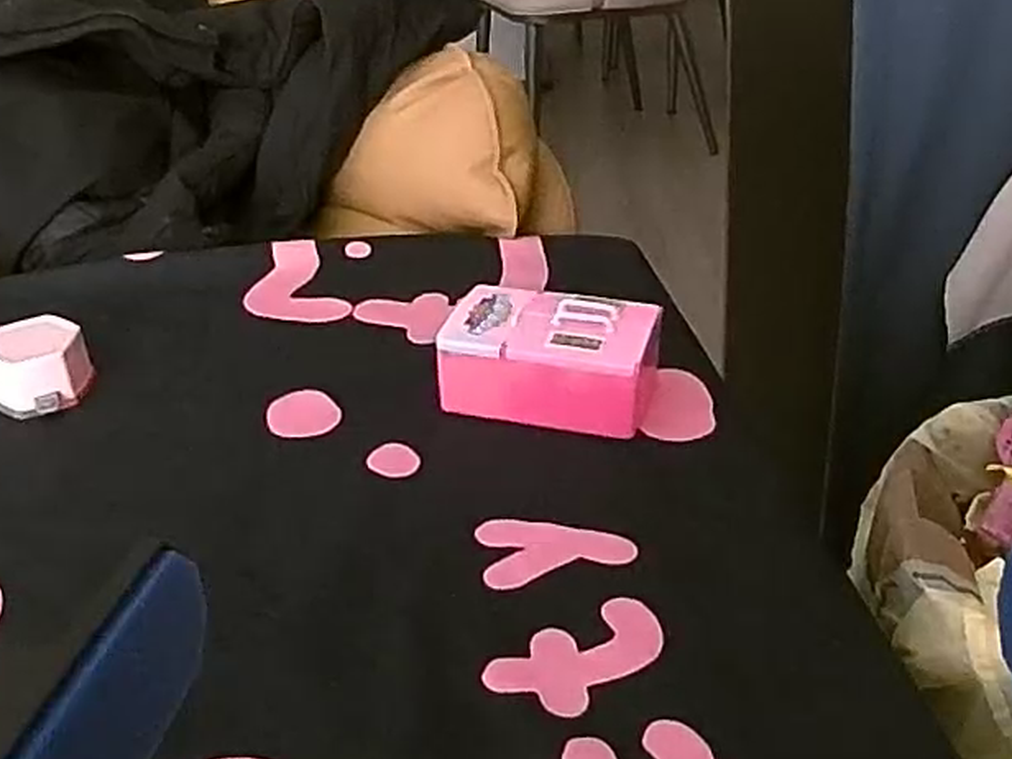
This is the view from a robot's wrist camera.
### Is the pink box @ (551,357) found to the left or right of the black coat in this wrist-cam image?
right

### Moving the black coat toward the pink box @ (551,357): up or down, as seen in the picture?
down

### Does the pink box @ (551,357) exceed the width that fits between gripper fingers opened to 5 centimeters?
yes

